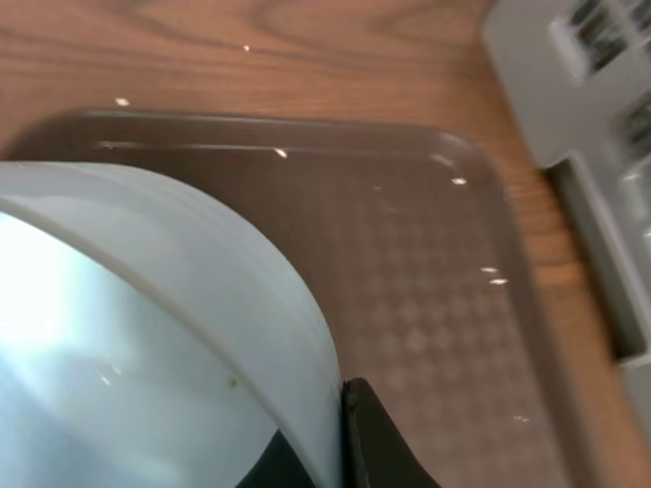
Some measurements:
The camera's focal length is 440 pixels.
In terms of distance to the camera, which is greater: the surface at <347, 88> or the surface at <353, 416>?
the surface at <347, 88>
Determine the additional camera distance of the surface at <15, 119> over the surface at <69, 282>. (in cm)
around 12.7 cm
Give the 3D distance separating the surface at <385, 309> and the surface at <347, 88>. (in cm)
around 16.7 cm
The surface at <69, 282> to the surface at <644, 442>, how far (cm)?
around 33.5 cm
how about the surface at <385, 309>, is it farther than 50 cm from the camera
nope
